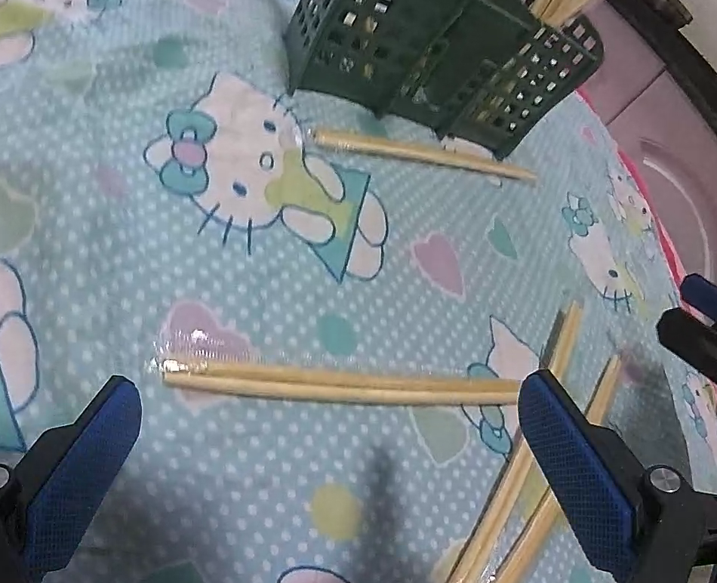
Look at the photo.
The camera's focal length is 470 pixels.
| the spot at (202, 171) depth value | 18.2 centimeters. |
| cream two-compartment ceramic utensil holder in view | No. |
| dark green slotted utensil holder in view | Yes. |
